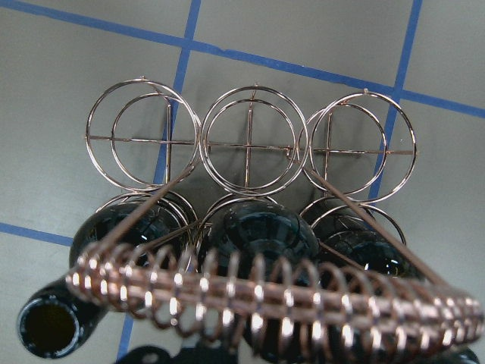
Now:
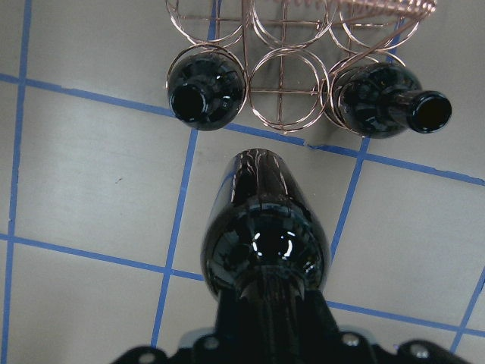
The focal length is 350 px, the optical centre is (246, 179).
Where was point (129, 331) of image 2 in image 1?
out of view
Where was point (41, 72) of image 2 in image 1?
out of view
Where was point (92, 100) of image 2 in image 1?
[10, 234]
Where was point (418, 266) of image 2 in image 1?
out of view
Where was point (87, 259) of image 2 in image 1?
out of view
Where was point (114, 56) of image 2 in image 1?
[41, 183]
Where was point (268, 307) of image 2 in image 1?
moved
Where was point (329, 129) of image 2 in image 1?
hidden
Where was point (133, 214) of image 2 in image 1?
out of view
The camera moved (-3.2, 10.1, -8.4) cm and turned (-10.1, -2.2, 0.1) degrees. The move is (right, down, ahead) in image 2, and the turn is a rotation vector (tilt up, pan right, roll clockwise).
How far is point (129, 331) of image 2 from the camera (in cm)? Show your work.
Same point in image 1: out of view, so can't triangulate
Depth by eye ≈ 57.1 cm
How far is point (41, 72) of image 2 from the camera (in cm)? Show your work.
Same point in image 1: out of view, so can't triangulate
Depth by eye ≈ 47.6 cm
